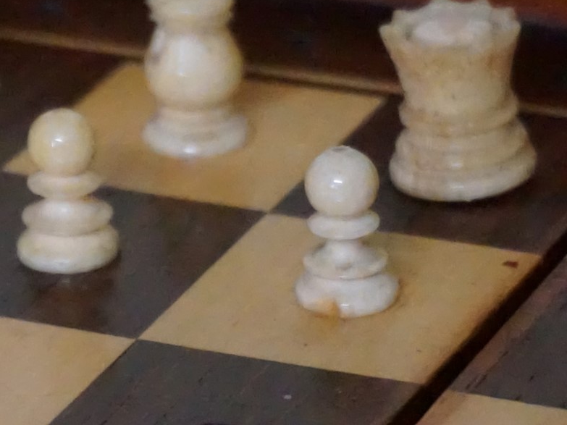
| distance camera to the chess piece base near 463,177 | 208 mm |
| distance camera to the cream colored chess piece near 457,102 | 206 mm |
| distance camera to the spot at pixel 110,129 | 226 mm |
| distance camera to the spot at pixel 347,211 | 191 mm |
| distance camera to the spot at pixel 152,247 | 204 mm |
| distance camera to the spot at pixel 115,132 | 225 mm |
